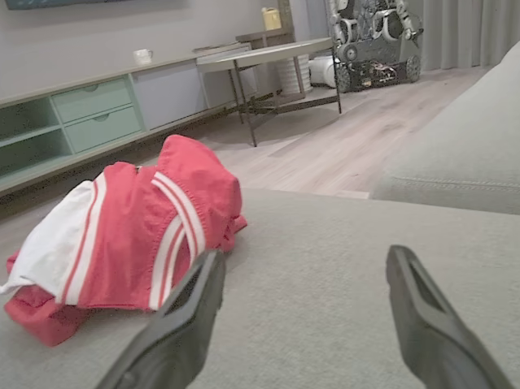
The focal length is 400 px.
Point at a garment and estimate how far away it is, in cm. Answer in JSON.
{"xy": [106, 256], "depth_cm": 32.7}
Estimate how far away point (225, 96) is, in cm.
273.1
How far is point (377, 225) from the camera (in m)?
0.40
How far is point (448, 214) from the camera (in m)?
0.41
